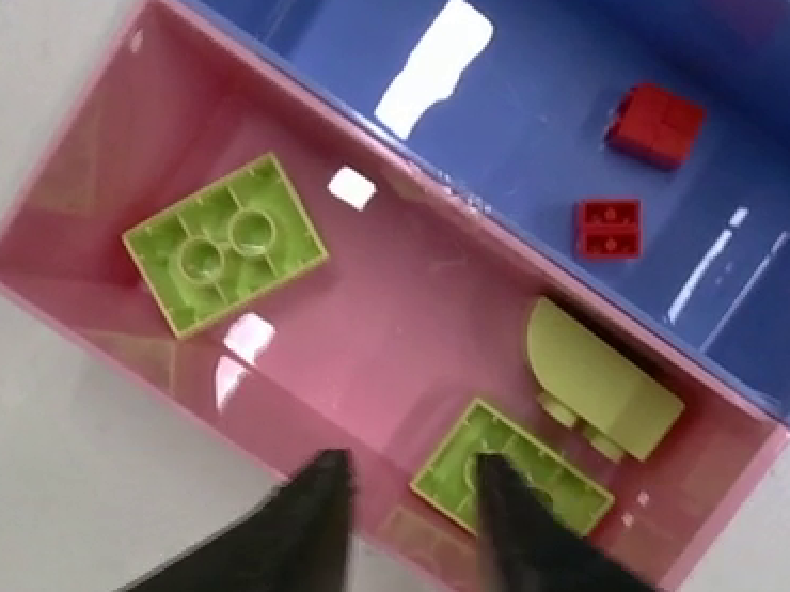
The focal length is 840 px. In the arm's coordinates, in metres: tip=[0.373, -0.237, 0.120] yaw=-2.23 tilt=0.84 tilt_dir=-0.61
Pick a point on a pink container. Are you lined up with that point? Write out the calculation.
Pink container: at (364, 355)
Spot straight below the gripper: (437, 413)
Offset right in the image ~ -0.022 m
Offset up in the image ~ 0.017 m
Image right, in the arm's axes = (cos(yaw), sin(yaw)) = (cos(-2.23), sin(-2.23)) = (-0.612, -0.790)
Image up, in the arm's axes = (-sin(yaw), cos(yaw)) = (0.790, -0.612)
Move = offset right * image right + offset up * image up = -0.022 * (-0.612, -0.790) + 0.017 * (0.790, -0.612) = (0.027, 0.007) m
Goal = tip + move = (0.373, -0.237) + (0.027, 0.007) = (0.400, -0.230) m
Distance to move = sqrt(0.027**2 + 0.007**2) = 0.028 m
Lined up (within 0.02 m)? 0.028 >= 0.02, so no
